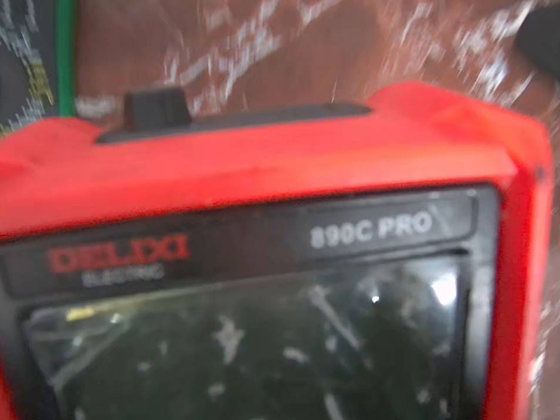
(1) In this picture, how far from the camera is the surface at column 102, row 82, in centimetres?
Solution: Looks like 24.1 centimetres.
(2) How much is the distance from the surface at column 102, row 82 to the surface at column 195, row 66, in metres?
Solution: I'd say 0.058 metres.
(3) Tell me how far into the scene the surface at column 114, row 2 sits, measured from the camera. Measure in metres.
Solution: The camera is 0.238 metres from the surface at column 114, row 2.
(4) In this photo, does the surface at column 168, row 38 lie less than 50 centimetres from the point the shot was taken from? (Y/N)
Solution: Y
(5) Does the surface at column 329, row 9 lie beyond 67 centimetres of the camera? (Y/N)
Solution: N
